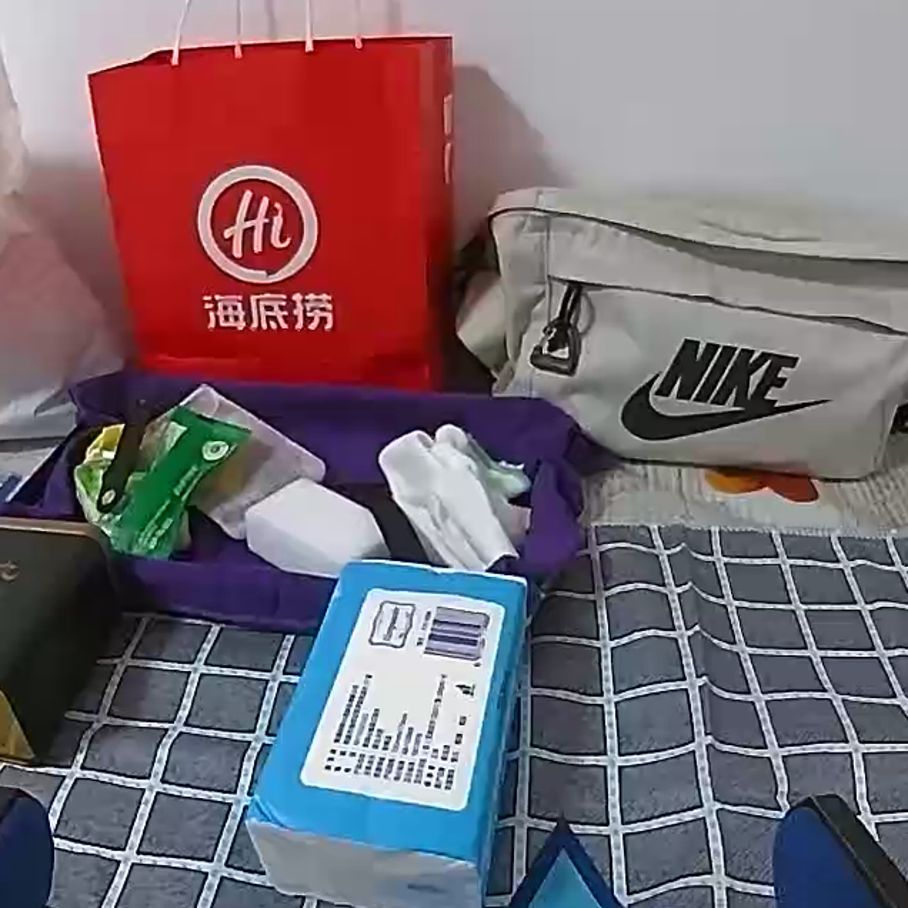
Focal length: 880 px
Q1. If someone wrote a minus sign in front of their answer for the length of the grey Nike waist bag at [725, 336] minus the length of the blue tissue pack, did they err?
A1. yes

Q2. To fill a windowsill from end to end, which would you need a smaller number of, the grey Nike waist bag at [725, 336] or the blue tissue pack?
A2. the grey Nike waist bag

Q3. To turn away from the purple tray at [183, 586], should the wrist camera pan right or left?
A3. right

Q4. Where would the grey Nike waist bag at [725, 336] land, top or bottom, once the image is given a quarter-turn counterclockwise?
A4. top

